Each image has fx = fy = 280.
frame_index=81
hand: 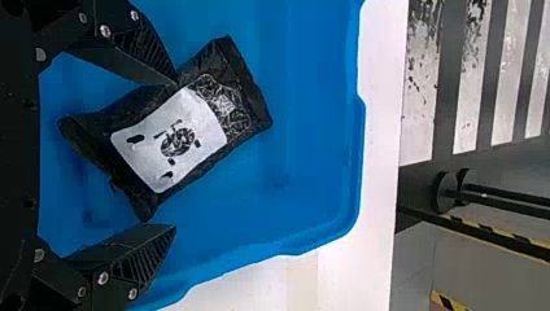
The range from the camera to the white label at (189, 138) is 219 millimetres.
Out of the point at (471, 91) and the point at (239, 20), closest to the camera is the point at (239, 20).
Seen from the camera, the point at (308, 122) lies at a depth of 261 millimetres.
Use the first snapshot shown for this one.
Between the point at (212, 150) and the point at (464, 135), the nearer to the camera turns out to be the point at (212, 150).
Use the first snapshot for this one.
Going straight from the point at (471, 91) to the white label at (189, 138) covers 2564 millimetres.
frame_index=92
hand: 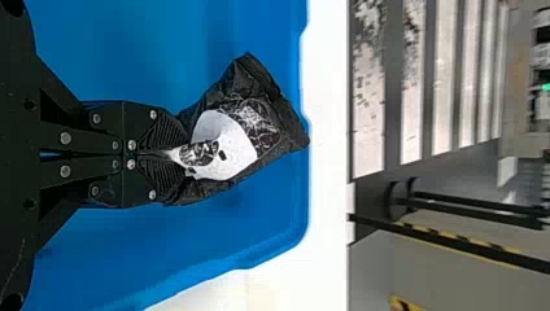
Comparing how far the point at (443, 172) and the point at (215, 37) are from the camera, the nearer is the point at (215, 37).
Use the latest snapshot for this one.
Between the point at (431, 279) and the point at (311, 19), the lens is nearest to the point at (311, 19).
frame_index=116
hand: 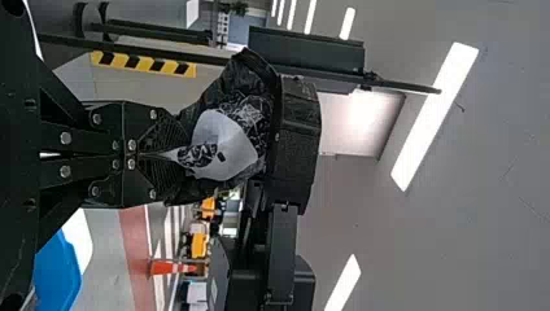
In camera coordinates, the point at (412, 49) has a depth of 2530 millimetres.
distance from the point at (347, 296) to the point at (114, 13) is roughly 3807 millimetres
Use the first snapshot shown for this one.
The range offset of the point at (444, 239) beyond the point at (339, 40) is 1848 millimetres.
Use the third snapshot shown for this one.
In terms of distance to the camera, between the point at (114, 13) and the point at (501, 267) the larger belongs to the point at (114, 13).
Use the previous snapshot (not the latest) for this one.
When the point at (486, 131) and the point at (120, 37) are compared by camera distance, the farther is the point at (486, 131).
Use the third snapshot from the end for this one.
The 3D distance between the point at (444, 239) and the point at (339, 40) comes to 2324 millimetres.
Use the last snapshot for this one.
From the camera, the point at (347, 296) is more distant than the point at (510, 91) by 1688 millimetres.
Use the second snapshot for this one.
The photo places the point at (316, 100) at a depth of 379 millimetres.
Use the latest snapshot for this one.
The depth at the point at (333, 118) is 2612 millimetres.
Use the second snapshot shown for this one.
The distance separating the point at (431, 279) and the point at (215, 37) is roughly 2377 millimetres.
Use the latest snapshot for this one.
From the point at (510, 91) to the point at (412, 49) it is 1098 millimetres.
